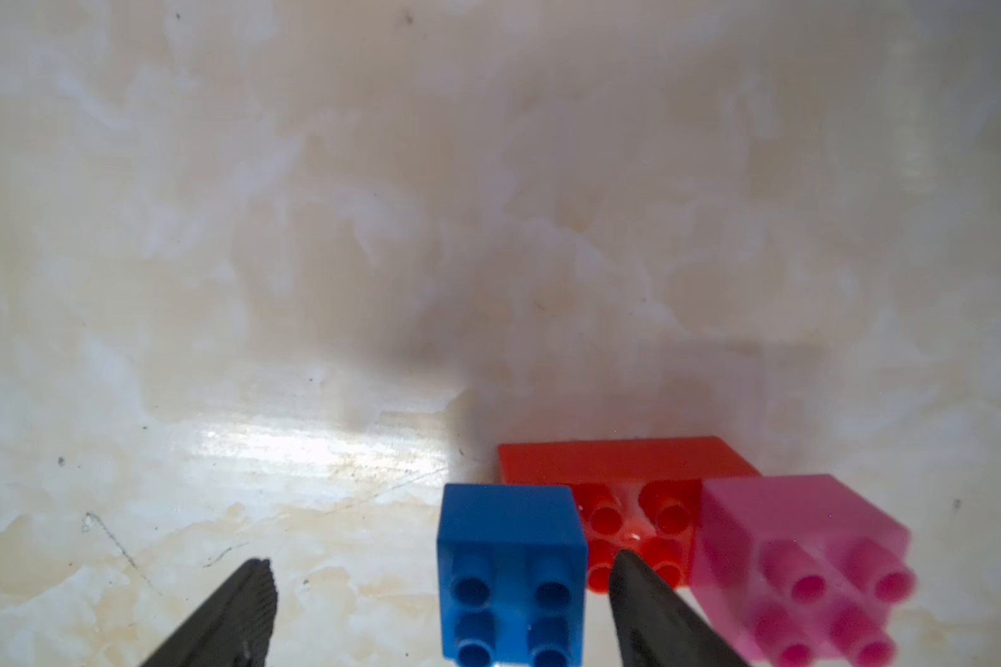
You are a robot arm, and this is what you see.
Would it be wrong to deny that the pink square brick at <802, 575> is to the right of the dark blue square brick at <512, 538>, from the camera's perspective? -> Yes
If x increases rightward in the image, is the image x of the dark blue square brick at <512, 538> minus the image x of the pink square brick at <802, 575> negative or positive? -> Negative
